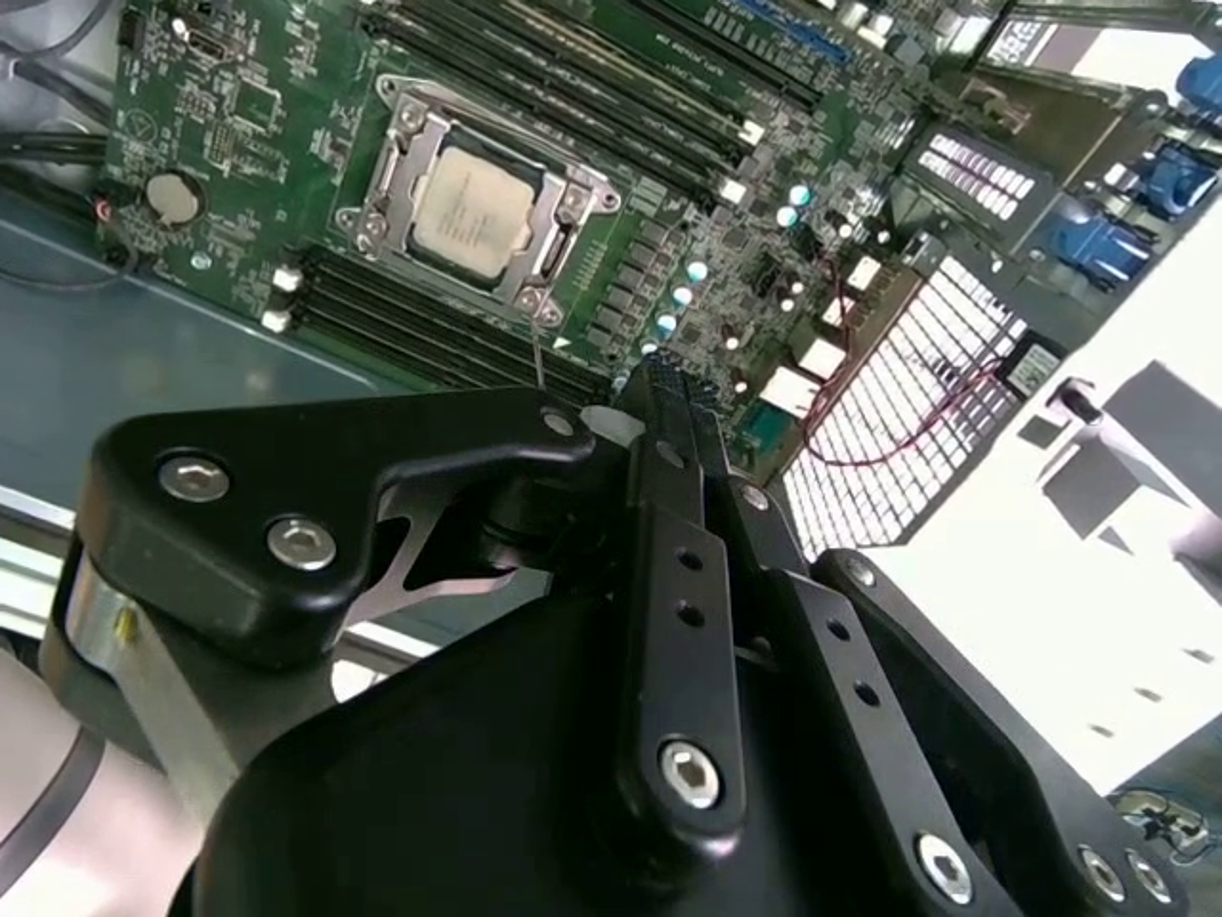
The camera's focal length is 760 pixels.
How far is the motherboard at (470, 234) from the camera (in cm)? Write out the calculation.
Real size ≈ 31.7 cm
Edges: (109, 234), (867, 234)
Size in pixels = 867 - 109 = 758 px
Distance from the camera = focal length * real size / size in pixels = 760 * 31.7 / 758 = 31.8 cm
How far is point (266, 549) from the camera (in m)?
0.070
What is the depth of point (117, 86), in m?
0.290
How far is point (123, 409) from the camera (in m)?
0.258
